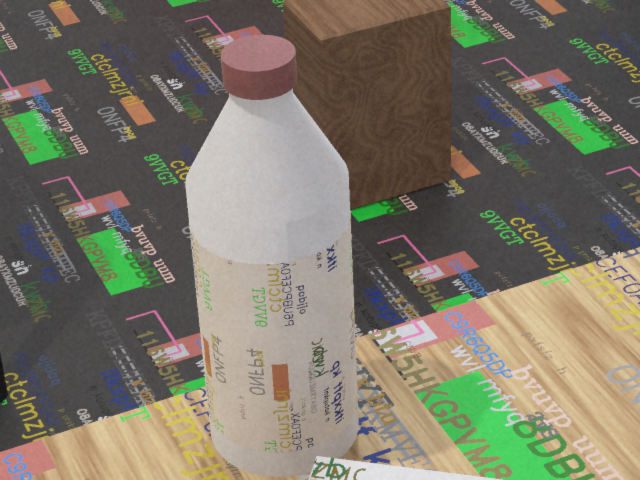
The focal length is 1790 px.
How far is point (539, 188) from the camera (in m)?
2.122
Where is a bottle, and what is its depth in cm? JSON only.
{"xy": [273, 271], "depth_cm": 73.6}
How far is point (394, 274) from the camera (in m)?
1.994
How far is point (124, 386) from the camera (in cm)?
185.4
